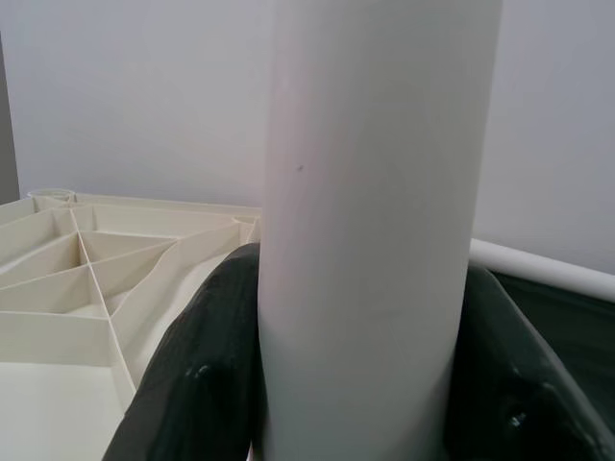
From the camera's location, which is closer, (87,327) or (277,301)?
(277,301)

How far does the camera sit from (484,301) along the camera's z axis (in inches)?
2.49

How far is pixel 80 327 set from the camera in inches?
9.00

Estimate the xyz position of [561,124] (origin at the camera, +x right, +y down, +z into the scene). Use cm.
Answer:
(25.6, -10.2, 39.3)

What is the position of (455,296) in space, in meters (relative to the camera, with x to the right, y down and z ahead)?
(0.023, 0.011, 0.061)

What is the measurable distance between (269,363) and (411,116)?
4.3 cm

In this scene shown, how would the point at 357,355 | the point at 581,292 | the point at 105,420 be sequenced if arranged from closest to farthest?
the point at 357,355 → the point at 105,420 → the point at 581,292

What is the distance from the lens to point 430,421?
0.061 m

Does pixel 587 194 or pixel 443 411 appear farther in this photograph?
pixel 587 194

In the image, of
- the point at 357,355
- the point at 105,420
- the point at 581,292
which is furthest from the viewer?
the point at 581,292

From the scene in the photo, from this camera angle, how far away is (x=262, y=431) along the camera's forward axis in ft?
0.206

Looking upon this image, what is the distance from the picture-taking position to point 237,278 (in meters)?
0.067

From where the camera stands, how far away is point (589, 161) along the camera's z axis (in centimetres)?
39.3

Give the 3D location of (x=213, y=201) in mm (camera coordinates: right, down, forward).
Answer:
(-117, -29, 482)

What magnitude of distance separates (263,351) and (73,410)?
19.3 cm

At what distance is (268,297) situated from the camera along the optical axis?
0.202 ft

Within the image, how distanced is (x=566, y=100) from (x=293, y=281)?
44.1cm

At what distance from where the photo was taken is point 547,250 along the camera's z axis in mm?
418

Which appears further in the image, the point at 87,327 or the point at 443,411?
the point at 87,327

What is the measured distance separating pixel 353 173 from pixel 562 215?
440mm

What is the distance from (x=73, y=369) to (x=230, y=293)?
0.226 m

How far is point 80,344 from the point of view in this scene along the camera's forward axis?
232 mm

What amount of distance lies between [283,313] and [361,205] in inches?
0.80
